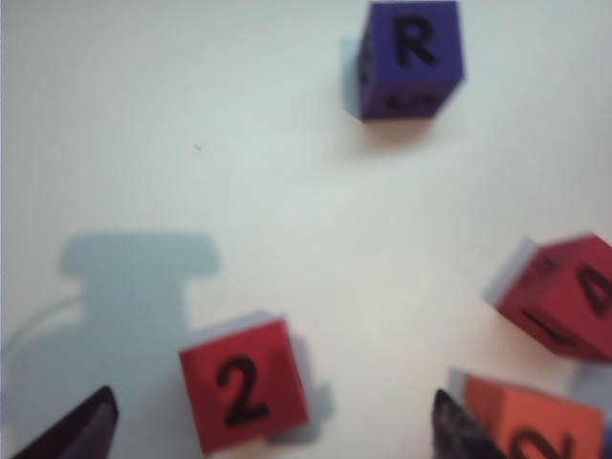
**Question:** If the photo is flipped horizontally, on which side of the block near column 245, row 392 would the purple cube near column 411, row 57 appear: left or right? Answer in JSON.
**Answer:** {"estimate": "left"}

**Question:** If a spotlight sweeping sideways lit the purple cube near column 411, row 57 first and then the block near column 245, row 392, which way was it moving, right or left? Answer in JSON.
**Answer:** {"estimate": "left"}

